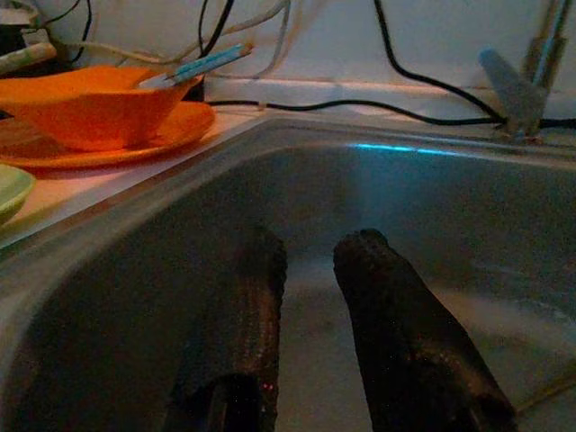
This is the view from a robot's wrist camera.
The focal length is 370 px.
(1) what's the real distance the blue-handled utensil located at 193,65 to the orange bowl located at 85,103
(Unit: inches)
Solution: 3.4 inches.
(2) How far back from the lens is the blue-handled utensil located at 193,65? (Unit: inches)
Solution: 11.5 inches.
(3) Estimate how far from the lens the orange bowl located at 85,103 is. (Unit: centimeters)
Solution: 27.4 centimeters.
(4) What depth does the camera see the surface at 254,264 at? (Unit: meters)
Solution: 0.083 meters.
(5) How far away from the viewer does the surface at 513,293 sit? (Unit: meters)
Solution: 0.335 meters.
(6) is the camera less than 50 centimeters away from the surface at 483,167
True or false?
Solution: True.
